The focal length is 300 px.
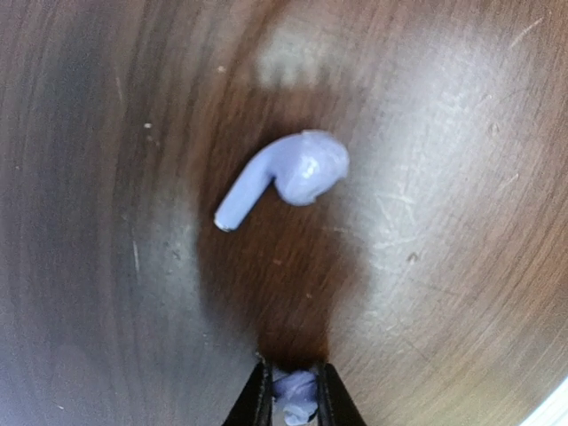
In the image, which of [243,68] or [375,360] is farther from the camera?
[375,360]

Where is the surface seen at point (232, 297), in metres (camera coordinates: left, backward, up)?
(0.017, -0.084, -0.022)

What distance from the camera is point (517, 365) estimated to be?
0.10 metres

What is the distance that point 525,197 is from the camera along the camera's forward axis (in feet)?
0.24

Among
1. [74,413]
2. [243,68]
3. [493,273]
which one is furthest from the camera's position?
[74,413]

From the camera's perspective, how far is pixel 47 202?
0.07m

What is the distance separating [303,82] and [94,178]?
2.38 inches

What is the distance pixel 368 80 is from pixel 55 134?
3.36 inches

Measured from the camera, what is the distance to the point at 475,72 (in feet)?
0.20

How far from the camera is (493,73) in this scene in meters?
0.06

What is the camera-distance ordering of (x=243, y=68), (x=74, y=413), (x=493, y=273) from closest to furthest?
(x=243, y=68)
(x=493, y=273)
(x=74, y=413)

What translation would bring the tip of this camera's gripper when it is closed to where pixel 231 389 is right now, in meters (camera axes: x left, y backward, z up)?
(0.024, -0.006, -0.010)

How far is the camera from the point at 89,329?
8.9 cm

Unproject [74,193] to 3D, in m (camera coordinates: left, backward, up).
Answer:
(0.063, -0.071, 0.008)

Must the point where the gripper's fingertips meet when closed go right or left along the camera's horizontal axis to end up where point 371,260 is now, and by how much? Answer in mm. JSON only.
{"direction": "right", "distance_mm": 21}

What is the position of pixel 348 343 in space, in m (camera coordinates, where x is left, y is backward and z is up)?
(-0.018, -0.091, -0.039)

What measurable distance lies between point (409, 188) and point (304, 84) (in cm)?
3.7

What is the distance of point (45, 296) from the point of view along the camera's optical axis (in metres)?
0.08

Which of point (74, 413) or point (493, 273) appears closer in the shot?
point (493, 273)

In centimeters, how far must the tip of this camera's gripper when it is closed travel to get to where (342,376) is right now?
1.8

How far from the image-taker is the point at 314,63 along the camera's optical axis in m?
0.06

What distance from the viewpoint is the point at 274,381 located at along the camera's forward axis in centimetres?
9.7

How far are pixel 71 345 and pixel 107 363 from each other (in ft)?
0.06

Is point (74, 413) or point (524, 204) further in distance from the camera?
point (74, 413)

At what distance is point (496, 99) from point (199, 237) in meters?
0.09

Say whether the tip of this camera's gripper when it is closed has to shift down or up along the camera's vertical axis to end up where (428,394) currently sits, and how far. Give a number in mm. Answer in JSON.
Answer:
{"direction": "down", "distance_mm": 21}

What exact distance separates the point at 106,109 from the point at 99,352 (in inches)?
3.58
